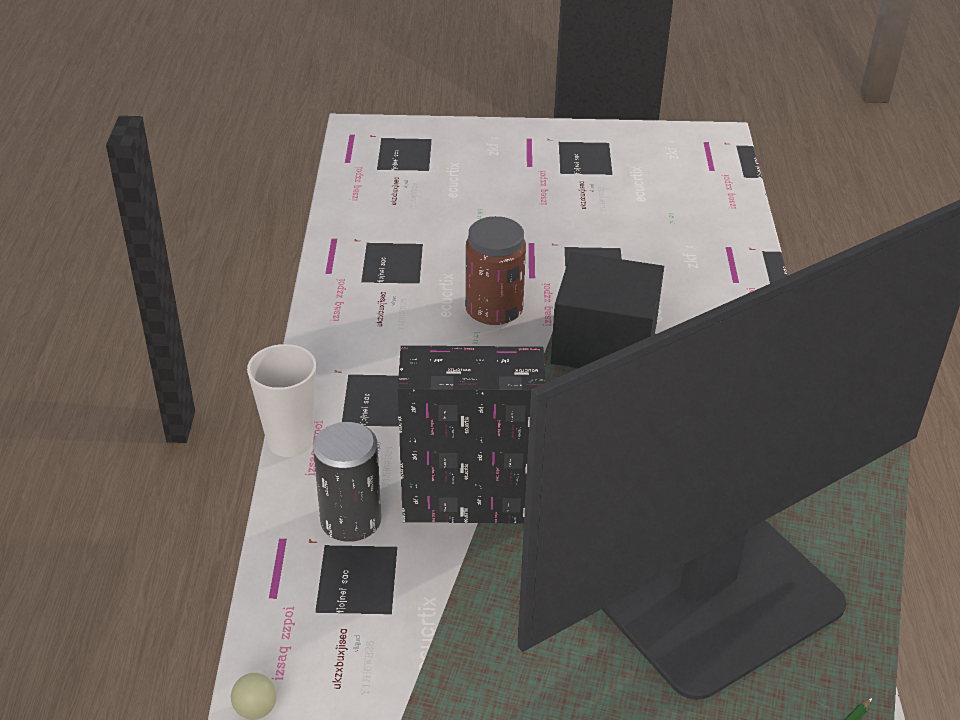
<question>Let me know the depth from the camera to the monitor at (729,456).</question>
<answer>3.8 ft</answer>
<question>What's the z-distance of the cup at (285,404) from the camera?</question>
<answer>4.7 ft</answer>
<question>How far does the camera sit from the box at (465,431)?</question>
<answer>4.3 ft</answer>
